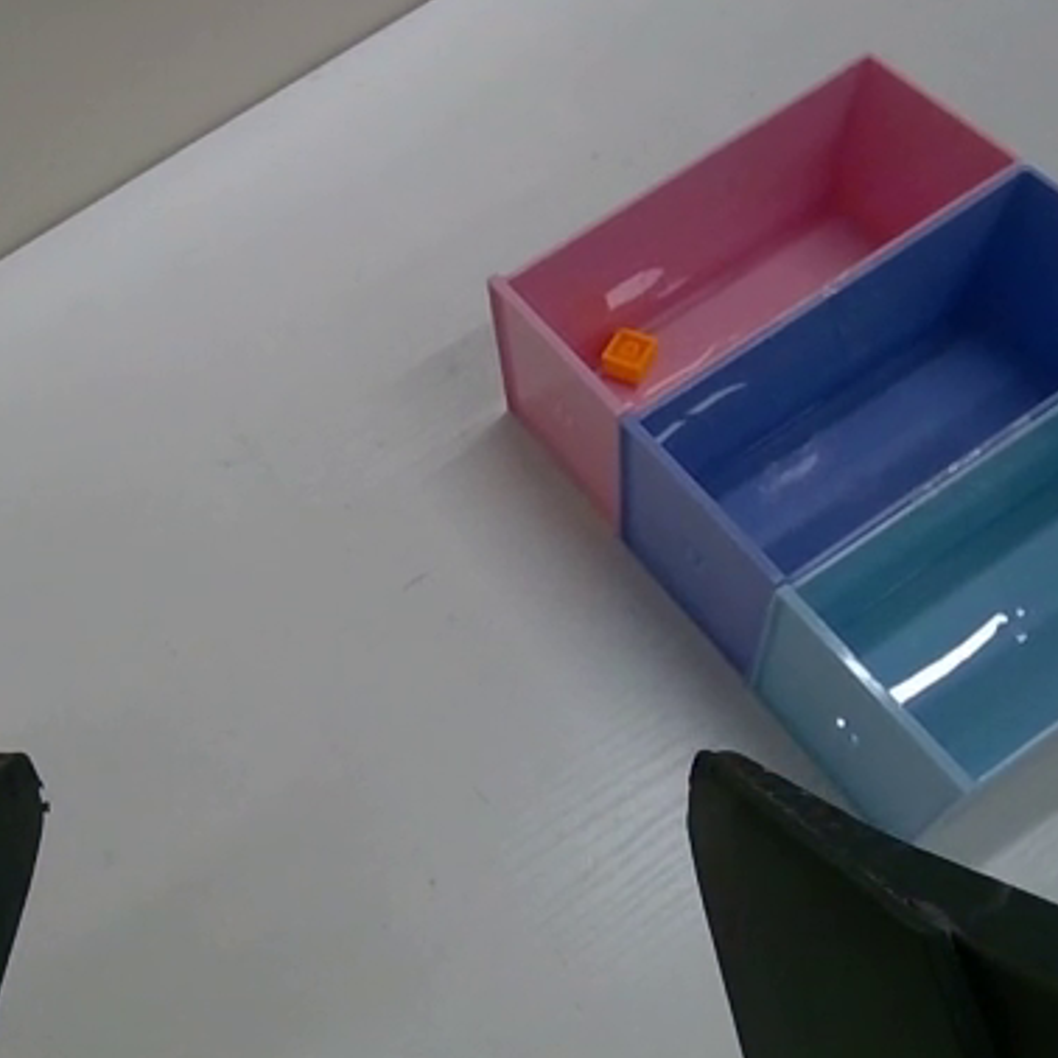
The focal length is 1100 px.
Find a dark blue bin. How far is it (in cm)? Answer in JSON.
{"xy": [978, 326], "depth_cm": 40.9}
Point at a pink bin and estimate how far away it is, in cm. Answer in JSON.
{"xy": [765, 222], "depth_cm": 43.2}
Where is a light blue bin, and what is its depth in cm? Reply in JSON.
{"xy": [1034, 583], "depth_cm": 37.0}
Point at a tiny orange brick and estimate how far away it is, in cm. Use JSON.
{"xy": [628, 354], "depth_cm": 42.5}
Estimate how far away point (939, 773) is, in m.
0.285
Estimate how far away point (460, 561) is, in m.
0.416
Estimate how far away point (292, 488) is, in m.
0.443
